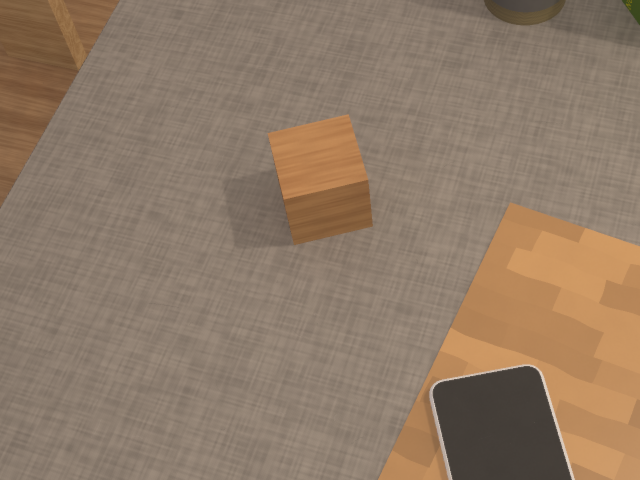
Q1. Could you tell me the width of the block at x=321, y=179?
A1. 59 mm.

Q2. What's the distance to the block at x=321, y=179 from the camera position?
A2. 712 mm.

